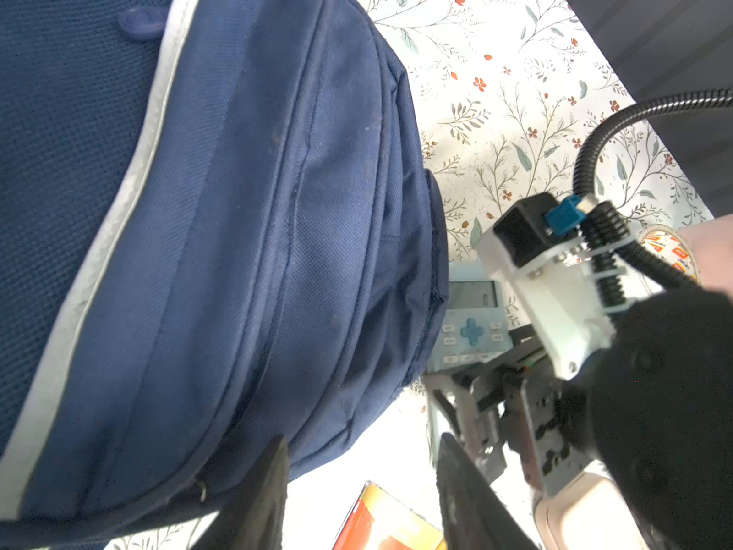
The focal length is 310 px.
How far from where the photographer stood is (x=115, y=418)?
0.088m

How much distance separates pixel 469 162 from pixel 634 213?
221 mm

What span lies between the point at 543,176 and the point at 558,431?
0.880ft

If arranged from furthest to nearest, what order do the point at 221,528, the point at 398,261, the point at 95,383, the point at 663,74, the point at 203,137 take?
the point at 663,74, the point at 398,261, the point at 203,137, the point at 95,383, the point at 221,528

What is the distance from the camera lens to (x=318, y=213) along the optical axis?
0.407 ft

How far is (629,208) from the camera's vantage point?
0.372 m

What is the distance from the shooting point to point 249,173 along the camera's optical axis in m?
0.112

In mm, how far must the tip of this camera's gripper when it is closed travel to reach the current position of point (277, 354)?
42

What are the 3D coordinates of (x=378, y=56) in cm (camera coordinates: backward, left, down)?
(-16.0, -0.6, -10.6)

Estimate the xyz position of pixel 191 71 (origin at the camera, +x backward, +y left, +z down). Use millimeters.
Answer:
(-111, 64, -70)

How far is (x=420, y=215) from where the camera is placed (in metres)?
0.179

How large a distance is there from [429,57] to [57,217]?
35.6 cm

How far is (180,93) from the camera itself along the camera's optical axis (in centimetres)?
10.8

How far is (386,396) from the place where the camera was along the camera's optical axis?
0.160 m

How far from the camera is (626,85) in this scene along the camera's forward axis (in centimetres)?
46.0

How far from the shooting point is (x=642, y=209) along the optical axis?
1.237 ft

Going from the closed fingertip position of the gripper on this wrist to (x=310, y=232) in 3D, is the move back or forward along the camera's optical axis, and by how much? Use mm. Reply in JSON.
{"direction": "forward", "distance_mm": 27}

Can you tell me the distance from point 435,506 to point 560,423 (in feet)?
0.439

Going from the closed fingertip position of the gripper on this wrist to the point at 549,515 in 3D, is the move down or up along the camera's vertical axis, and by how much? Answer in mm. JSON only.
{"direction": "down", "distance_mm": 131}

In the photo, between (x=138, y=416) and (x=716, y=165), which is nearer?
(x=138, y=416)

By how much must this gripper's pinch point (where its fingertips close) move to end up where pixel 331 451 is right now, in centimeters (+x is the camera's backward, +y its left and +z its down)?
(-4.7, 1.3, 2.5)

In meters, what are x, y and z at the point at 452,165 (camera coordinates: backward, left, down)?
(-0.315, -0.087, -0.104)

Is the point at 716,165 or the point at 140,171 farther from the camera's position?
the point at 716,165

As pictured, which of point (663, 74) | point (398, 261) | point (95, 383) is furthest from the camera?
point (663, 74)

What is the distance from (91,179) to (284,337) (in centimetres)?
7.8

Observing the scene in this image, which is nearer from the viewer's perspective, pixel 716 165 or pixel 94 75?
pixel 94 75

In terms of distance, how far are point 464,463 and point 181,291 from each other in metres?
0.097
